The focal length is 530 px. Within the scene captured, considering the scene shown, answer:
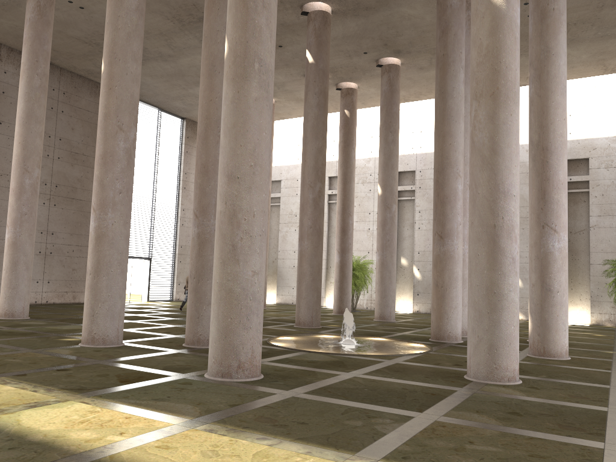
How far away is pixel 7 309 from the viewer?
15.7 m

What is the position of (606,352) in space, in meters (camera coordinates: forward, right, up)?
(12.97, 7.25, -2.96)

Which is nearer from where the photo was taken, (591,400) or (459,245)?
(591,400)

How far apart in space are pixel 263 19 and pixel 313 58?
9453mm

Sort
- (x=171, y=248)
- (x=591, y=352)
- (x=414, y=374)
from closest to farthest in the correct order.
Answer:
1. (x=414, y=374)
2. (x=591, y=352)
3. (x=171, y=248)

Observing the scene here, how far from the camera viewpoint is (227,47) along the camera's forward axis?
8310 mm

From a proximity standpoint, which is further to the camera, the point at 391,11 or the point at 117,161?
the point at 391,11

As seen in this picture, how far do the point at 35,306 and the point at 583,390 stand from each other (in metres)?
20.2

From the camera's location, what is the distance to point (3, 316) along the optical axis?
51.5 ft

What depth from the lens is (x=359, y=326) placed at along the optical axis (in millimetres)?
17885

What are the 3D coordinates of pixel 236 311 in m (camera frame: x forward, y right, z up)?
(7.78, -1.04, -1.18)

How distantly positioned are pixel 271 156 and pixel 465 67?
12.5 m

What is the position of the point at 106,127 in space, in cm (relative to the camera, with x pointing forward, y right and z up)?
(1101, -415, 214)

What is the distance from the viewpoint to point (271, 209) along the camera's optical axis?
1273 inches

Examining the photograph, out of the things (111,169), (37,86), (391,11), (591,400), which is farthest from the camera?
(391,11)

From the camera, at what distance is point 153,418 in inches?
217

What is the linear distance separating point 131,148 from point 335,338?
6.81 m

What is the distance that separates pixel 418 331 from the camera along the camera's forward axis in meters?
16.7

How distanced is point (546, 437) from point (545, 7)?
33.9 ft

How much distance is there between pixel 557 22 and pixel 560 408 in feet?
29.9

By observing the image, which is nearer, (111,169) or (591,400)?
(591,400)

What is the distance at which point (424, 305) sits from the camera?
88.0 ft

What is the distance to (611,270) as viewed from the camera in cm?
2090
